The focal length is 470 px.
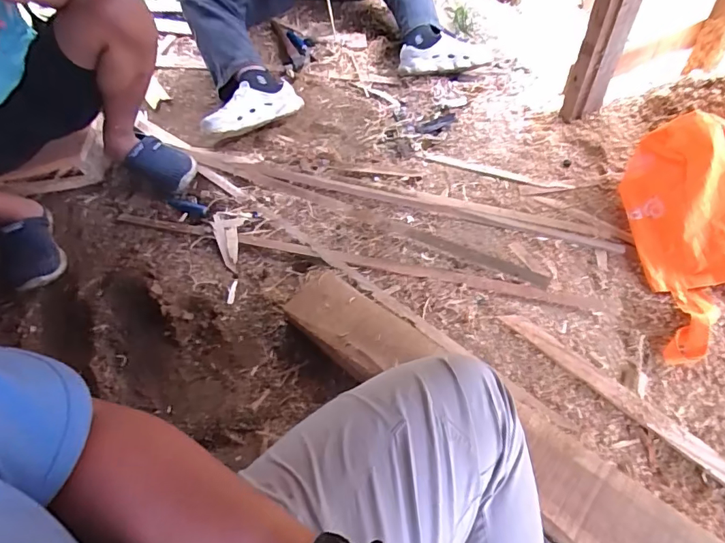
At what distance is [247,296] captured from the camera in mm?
960

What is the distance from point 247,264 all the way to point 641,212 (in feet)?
2.71

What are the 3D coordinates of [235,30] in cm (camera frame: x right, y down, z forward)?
(-37.3, -71.7, 139.4)

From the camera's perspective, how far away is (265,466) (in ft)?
1.69

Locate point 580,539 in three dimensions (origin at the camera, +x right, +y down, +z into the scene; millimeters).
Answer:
(282, 345, 592)

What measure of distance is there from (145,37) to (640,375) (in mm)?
1131

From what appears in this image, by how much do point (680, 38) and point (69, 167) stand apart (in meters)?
1.63

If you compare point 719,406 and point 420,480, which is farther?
point 719,406

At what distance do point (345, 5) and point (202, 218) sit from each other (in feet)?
3.49

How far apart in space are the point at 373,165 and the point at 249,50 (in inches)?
23.46

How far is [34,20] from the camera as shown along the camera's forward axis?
103.7cm

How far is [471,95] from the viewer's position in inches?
50.91

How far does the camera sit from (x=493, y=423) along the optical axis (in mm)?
539

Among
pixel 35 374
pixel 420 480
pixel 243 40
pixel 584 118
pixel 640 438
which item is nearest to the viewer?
pixel 35 374

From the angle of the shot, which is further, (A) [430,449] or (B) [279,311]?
(B) [279,311]

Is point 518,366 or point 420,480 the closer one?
point 420,480

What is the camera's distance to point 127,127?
1117mm

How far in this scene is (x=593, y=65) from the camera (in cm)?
103.2

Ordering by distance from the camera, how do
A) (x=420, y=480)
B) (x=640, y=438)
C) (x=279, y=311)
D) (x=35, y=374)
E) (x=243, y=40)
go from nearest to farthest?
(x=35, y=374) → (x=420, y=480) → (x=640, y=438) → (x=279, y=311) → (x=243, y=40)

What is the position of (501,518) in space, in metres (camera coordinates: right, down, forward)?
(0.162, 0.284, 0.536)

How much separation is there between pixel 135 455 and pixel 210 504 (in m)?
0.07

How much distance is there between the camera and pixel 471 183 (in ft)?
3.55

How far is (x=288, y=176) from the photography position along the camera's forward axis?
114.6 centimetres
